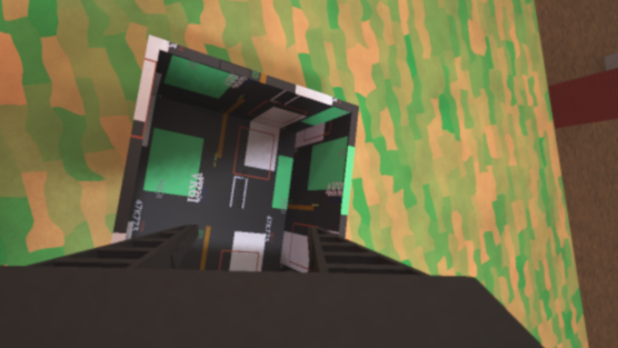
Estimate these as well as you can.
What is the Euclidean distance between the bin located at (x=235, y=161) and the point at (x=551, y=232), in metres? Somewhere around 0.47 metres.
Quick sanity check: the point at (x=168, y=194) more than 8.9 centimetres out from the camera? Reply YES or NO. YES
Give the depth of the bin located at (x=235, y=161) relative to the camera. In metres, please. That's 0.23 metres.
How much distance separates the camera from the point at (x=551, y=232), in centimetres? 46 centimetres, roughly.
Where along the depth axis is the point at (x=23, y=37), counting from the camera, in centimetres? 18 centimetres or so.
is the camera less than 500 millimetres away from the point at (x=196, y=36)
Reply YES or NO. YES
